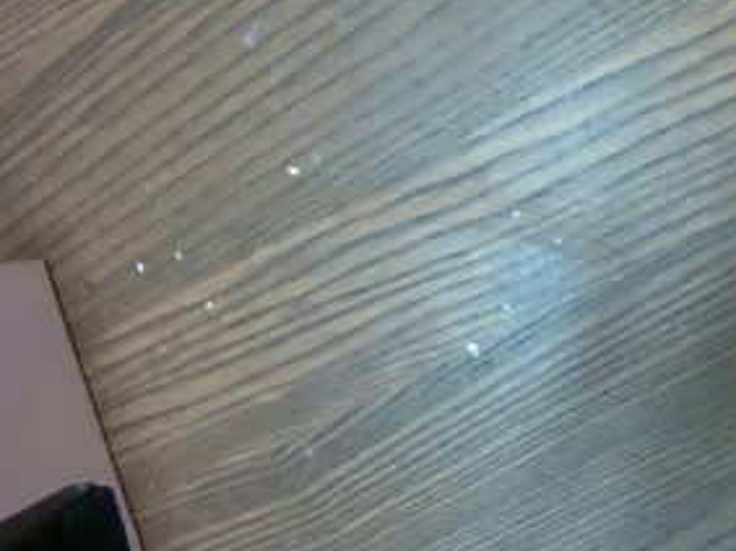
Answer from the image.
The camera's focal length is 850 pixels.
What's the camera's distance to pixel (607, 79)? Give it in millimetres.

It's roughly 300mm from the lens.

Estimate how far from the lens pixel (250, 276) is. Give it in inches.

Around 13.8in.

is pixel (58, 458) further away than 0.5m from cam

No

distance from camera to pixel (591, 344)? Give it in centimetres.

Maybe 30.8cm.

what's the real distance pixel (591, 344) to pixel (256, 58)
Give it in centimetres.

17.3cm

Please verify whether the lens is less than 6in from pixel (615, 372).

No

